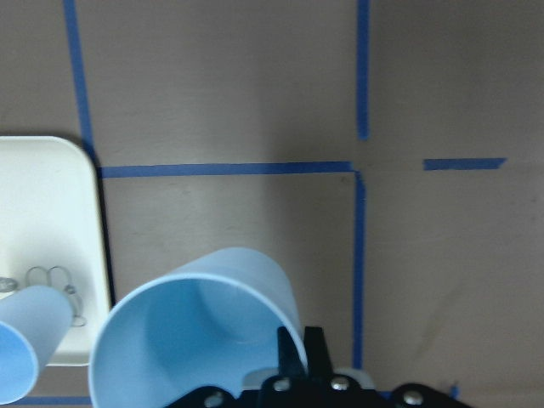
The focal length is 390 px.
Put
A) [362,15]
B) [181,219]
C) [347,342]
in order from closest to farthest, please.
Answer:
[362,15]
[181,219]
[347,342]

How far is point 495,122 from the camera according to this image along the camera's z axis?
1.134 feet

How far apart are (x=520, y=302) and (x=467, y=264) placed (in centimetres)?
7.1

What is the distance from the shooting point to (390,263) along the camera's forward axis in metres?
0.376

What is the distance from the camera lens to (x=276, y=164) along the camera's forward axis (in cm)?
35.2

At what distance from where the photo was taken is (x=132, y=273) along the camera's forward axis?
37.5 centimetres

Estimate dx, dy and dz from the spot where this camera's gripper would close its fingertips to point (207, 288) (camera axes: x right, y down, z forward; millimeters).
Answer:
(-47, -15, 42)

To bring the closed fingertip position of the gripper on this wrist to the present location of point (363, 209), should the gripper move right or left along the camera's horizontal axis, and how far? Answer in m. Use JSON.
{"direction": "right", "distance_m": 0.069}

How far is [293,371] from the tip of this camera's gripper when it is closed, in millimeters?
39

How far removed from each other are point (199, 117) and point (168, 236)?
114 mm

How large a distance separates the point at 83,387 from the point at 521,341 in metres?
0.451

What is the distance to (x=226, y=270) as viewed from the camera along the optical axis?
6.13 inches

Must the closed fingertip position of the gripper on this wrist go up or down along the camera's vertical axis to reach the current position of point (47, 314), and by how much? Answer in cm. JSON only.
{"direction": "down", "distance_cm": 3.7}

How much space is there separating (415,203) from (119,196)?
27.1 cm

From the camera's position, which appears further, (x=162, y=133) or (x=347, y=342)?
(x=347, y=342)

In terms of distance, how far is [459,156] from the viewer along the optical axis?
1.156ft

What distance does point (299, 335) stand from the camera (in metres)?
0.139

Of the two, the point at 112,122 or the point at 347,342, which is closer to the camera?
the point at 112,122

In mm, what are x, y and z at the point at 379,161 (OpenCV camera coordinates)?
(93, -37, 353)

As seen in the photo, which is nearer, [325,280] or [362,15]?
[362,15]

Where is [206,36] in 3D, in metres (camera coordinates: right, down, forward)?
(-0.057, -0.139, 0.327)

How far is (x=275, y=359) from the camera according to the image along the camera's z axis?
0.630 ft

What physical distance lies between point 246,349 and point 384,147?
8.80 inches

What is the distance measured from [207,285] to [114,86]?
220mm

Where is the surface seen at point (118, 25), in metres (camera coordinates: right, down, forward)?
(-0.129, -0.147, 0.324)

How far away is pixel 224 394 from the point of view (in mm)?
107

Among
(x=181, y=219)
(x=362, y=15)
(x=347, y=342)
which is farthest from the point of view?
(x=347, y=342)
